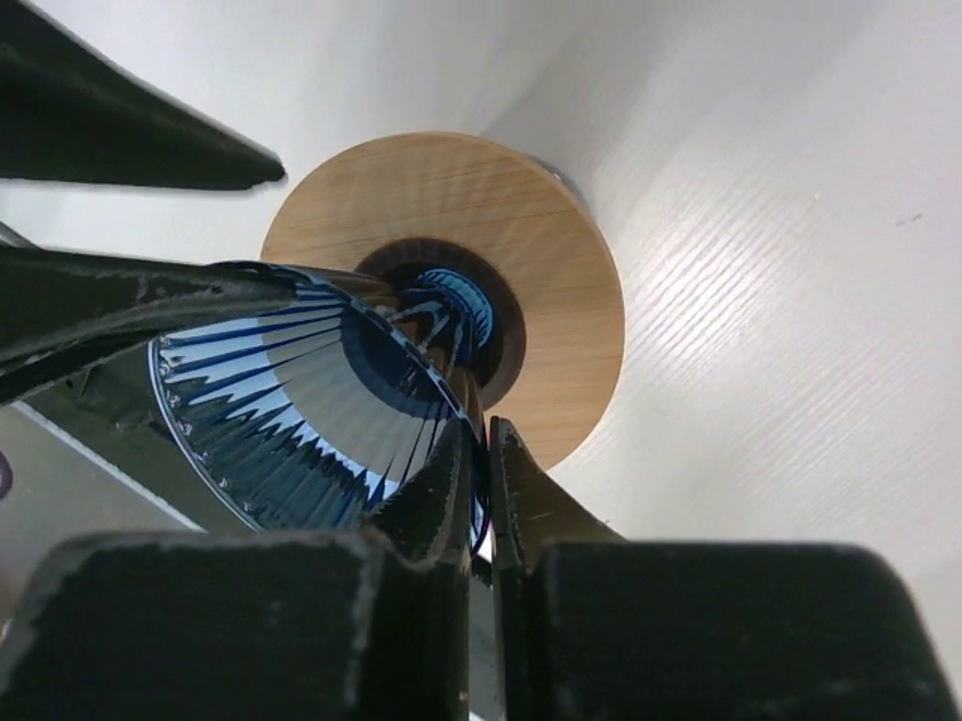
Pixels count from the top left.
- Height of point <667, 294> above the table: 0.000 m
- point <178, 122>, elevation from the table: 0.204 m
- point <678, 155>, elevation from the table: 0.000 m
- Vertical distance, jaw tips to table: 0.181 m
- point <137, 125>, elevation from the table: 0.213 m
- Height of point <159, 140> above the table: 0.208 m
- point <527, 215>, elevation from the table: 0.142 m
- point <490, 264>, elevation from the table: 0.142 m
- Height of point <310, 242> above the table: 0.140 m
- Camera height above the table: 0.308 m
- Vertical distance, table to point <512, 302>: 0.142 m
